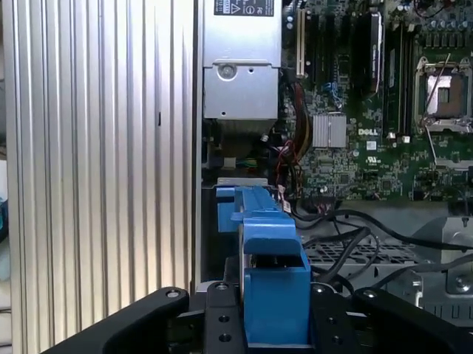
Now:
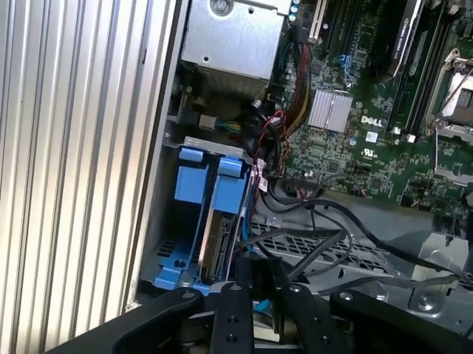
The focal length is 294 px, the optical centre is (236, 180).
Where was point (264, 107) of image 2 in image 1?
[272, 139]
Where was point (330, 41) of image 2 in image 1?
[315, 74]
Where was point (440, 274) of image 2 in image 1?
[466, 253]
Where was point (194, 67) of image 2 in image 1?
[213, 121]
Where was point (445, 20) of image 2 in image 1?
[407, 37]
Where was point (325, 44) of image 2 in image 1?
[311, 77]
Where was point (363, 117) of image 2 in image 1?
[360, 130]
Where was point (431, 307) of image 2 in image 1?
[467, 287]
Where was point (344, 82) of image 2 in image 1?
[335, 104]
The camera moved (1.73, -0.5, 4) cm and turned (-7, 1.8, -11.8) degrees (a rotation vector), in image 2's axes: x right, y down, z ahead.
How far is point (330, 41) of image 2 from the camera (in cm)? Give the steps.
Match in image 1: (315, 74)
Lens distortion: small
With the camera's turn undone = (315, 74) rotated by (7, -1.8, 11.8) degrees = (333, 52)
Shift in y = 52 - 41 = 11 px
Pixels from centre = 52 - 180 = -128 px
Depth = (focal length * move down - pixels from centre * move ahead) / shift = (294 * (-0.5) - (-128) * 4) / 11 = (-147 - (-512)) / 11 = 365 / 11 = 33.2 cm
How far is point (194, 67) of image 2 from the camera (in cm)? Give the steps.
Match in image 1: (213, 121)
Lens distortion: small
With the camera's turn undone = (213, 121) rotated by (7, -1.8, 11.8) degrees = (220, 78)
Shift in x = 220 - 194 = 26 px
Pixels from centre = 220 - 236 = -16 px
Depth = (focal length * move right - pixels from centre * move ahead) / shift = (294 * 1.73 - (-16) * 4) / 26 = (508.62 - (-64)) / 26 = 572.62 / 26 = 22.0 cm
